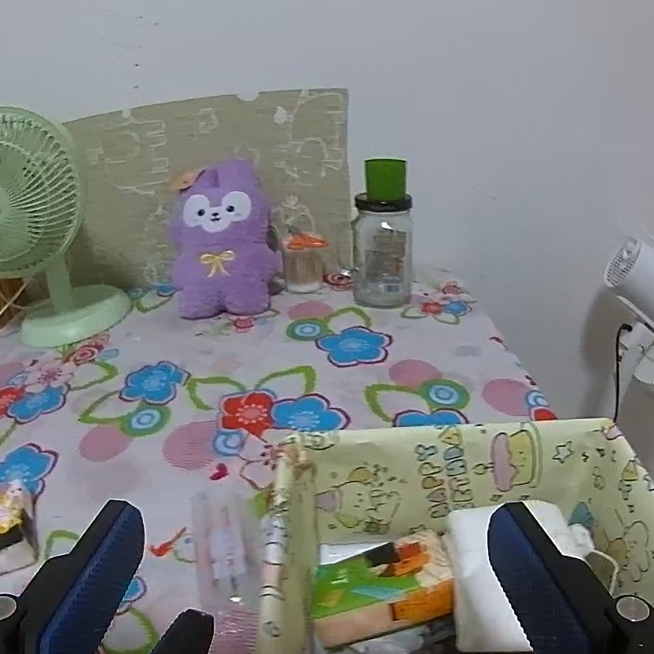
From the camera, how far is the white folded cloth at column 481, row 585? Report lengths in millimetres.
187 millimetres.

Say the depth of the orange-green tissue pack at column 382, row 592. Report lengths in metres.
Estimated at 0.214 metres.

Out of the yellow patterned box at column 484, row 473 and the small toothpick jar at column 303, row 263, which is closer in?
Going with the yellow patterned box.

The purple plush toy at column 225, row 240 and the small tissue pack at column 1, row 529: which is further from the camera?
That would be the purple plush toy.

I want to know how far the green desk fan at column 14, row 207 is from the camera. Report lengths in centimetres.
44.5 centimetres.

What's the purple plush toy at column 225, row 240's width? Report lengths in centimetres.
Something like 12.7 centimetres.

